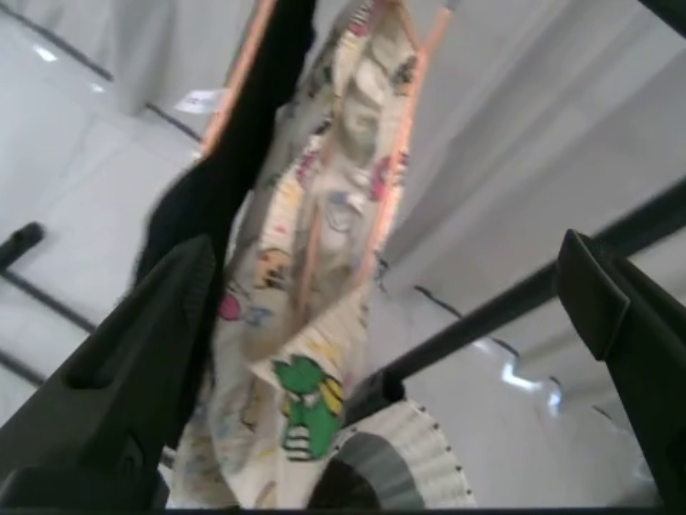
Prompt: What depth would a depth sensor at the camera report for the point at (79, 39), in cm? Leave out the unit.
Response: 133

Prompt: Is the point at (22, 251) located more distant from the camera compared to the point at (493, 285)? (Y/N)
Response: N

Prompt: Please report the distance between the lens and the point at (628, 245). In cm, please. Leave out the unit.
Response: 26

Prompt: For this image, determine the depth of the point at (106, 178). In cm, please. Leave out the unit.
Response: 124

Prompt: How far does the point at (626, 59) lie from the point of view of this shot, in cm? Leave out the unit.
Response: 75

